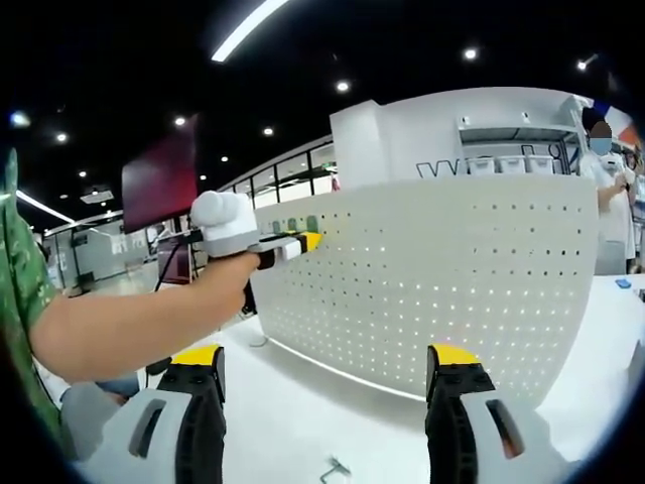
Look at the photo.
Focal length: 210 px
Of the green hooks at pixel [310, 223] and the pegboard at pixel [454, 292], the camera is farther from the green hooks.
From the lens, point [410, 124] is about 89 inches away.
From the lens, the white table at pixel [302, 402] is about 13 inches away.
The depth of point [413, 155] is 93 inches.
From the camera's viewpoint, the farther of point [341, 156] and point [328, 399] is point [341, 156].
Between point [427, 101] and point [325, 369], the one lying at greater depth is point [427, 101].
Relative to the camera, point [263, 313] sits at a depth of 22 inches.
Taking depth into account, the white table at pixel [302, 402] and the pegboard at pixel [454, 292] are 13 inches apart.
